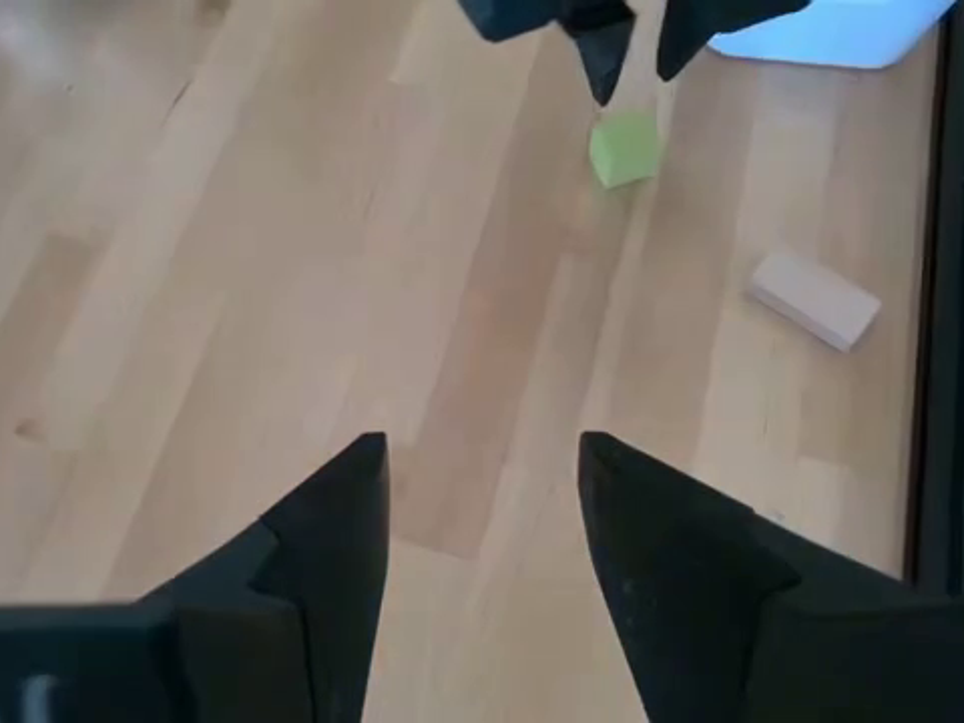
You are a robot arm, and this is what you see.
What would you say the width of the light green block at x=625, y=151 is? I'd put it at 4.2 centimeters.
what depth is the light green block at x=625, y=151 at The depth is 39.3 centimeters.
